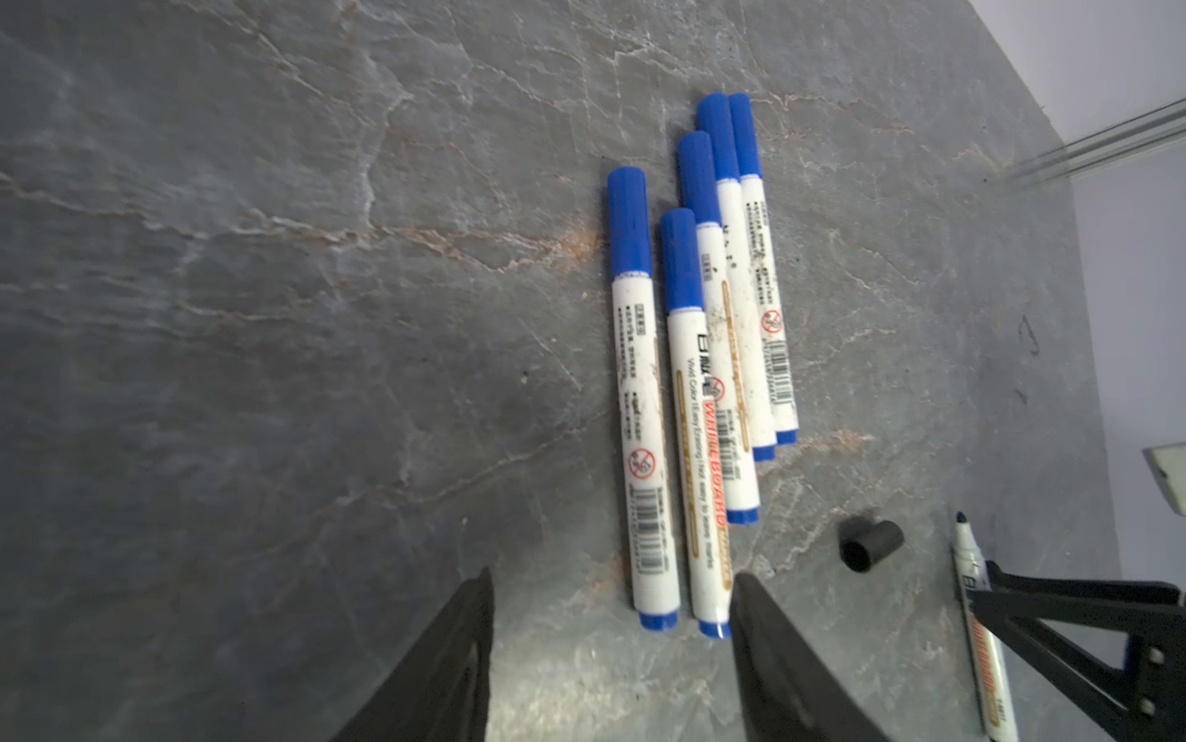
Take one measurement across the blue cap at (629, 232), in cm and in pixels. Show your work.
Real size ≈ 3.3 cm
Endpoints: (625, 167), (632, 271)
Apparent size = √((632 − 625)² + (271 − 167)²) = 104 px
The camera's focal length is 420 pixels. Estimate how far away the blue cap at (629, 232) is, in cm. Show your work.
Distance from the camera = focal length × real size / apparent size = 420 × 3.3 / 104 = 13.3 cm
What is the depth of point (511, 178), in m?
0.130
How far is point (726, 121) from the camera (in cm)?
16.7
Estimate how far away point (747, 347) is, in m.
0.160
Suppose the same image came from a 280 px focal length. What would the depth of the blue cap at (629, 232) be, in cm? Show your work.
Distance from the camera = focal length × real size / apparent size = 280 × 3.3 / 104 = 8.9 cm
